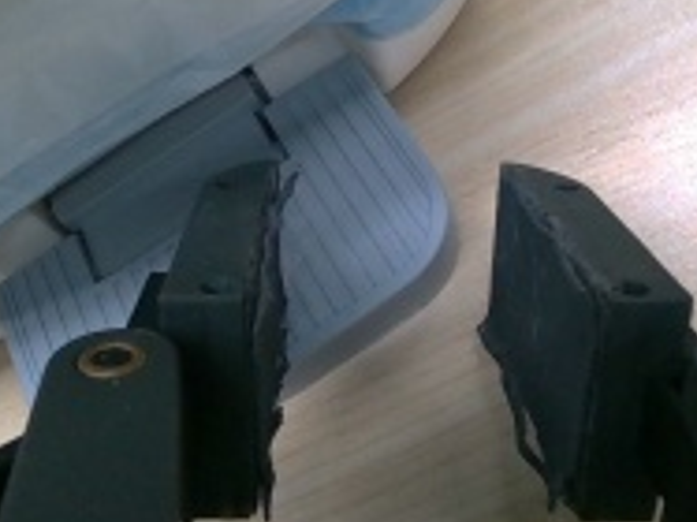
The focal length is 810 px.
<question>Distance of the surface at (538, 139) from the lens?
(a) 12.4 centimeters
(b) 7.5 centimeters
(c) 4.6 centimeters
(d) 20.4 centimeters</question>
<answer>(a)</answer>
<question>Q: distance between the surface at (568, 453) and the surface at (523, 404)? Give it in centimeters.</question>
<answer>1.6 centimeters.</answer>
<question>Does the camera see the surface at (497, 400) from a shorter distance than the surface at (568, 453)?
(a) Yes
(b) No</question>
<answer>(b)</answer>
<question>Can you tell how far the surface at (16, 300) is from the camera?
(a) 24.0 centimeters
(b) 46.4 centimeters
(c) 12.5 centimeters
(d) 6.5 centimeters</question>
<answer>(c)</answer>
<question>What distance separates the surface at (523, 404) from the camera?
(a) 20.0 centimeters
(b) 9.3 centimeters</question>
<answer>(b)</answer>
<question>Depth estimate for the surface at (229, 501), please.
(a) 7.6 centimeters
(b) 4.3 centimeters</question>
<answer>(a)</answer>
